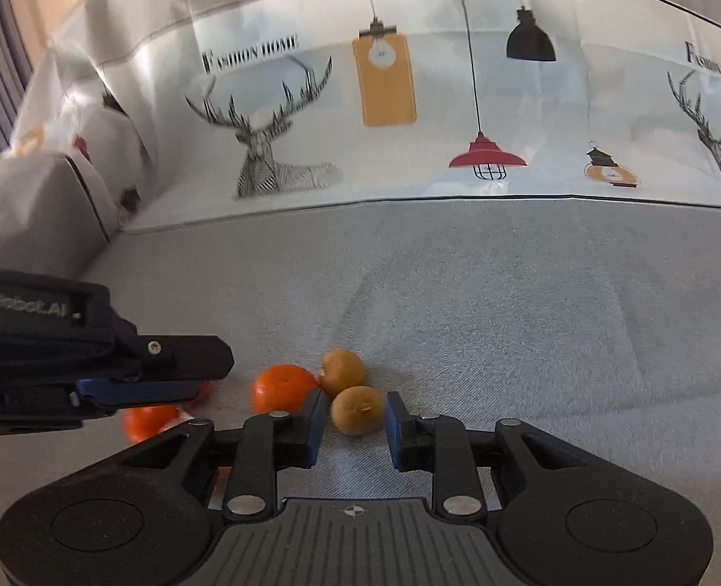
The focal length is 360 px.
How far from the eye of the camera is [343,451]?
0.181 meters

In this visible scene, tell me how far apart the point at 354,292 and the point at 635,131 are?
394mm

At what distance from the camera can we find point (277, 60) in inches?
14.36

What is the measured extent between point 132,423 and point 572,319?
284 mm

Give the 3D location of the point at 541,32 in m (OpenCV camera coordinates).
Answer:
(0.200, -0.292, 0.292)

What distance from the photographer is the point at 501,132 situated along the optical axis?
0.358 meters

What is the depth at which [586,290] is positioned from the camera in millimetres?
220

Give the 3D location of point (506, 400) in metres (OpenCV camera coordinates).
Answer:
(0.080, 0.058, 0.182)

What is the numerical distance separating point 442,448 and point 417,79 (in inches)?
15.36

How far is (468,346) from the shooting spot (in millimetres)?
212

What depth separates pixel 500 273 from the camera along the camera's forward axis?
24.5 centimetres

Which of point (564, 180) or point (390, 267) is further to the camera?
point (564, 180)

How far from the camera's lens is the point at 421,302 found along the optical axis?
9.48 inches

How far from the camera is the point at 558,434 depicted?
162 mm

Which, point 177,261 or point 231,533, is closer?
point 231,533

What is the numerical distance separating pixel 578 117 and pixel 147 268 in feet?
1.635

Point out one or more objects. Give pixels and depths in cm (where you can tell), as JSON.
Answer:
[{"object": "red fruit", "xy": [205, 390]}, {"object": "brown fruit", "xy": [356, 409], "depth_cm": 17.9}]

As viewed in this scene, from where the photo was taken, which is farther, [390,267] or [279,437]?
[390,267]
